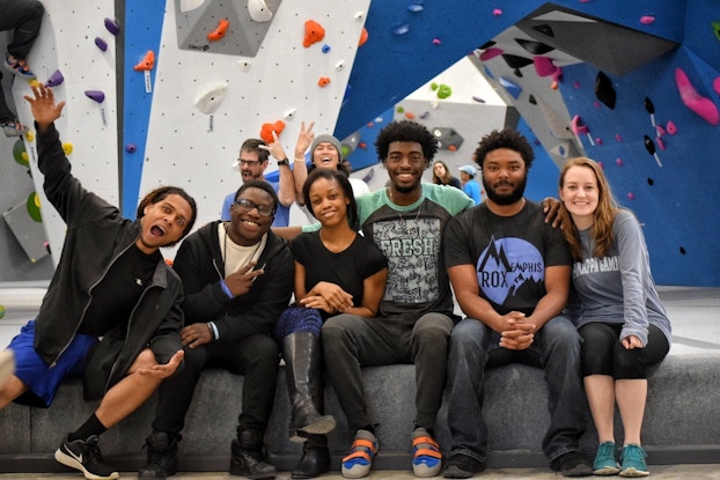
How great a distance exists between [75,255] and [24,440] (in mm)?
800

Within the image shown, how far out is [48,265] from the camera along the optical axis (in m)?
14.1

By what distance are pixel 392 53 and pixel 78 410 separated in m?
4.20

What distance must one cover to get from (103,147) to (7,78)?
1000 mm

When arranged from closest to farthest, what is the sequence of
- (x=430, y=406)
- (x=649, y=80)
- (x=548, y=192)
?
(x=430, y=406), (x=649, y=80), (x=548, y=192)

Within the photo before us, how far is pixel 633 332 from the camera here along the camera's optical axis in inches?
126

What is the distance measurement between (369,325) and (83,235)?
1.14 m

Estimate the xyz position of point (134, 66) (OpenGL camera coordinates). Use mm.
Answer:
(-1531, 1180, -6117)

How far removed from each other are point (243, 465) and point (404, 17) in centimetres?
440

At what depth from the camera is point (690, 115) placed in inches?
297

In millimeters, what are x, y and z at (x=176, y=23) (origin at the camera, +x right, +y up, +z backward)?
(-1246, 1470, -6109)

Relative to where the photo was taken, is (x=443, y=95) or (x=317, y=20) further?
(x=443, y=95)

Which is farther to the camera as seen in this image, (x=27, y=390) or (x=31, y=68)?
(x=31, y=68)

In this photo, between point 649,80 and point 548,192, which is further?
point 548,192

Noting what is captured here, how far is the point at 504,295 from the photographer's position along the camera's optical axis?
3457 mm

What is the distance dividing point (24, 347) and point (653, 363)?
2344mm

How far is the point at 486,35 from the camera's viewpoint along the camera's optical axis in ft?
23.0

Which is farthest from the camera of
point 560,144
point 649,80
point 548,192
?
point 548,192

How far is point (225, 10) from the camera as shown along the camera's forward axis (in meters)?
6.17

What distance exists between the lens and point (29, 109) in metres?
6.20

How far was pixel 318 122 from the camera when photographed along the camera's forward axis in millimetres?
6527

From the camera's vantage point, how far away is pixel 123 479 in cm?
327

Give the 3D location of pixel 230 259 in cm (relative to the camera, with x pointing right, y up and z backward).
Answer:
(-52, -8, -360)
